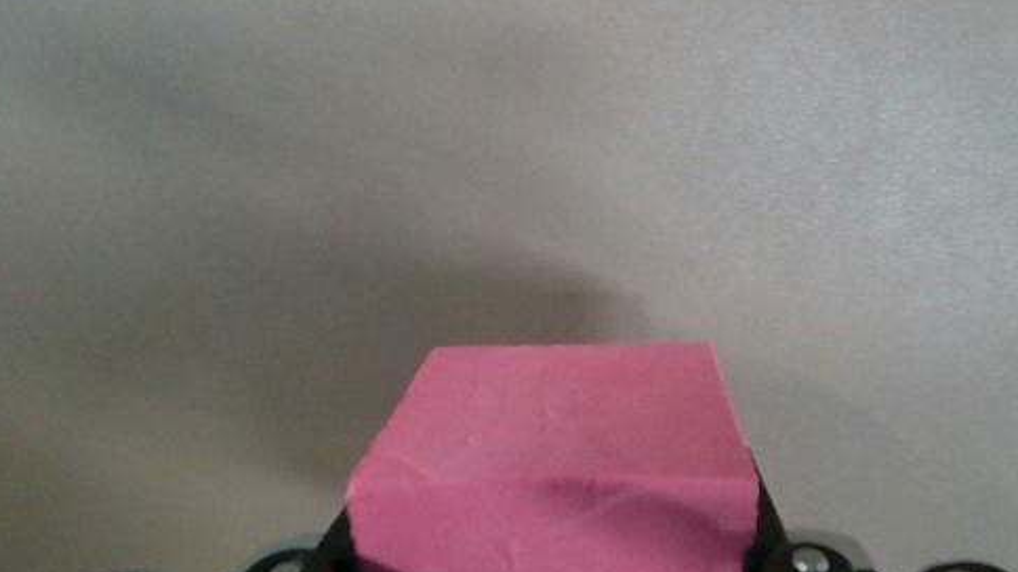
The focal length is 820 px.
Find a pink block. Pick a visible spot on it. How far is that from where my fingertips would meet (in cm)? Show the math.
Where the fingertips would meet: pixel (567, 478), depth ~ 16.4 cm
Pink block: pixel (554, 499), depth ~ 11.2 cm
Forward = object depth - fingertip depth = 11.2 - 16.4 = -5.2 cm
Right of the fingertips ~ 0.2 cm
Down from the fingertips ~ -1.6 cm
Straight-line distance = sqrt(forward**2 + right**2 + down**2) = sqrt((-5.2)**2 + 0.2**2 + (-1.6)**2) = 5.4 cm
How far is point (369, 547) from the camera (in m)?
0.114
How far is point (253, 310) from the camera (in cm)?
21.1
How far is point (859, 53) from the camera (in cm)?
20.8
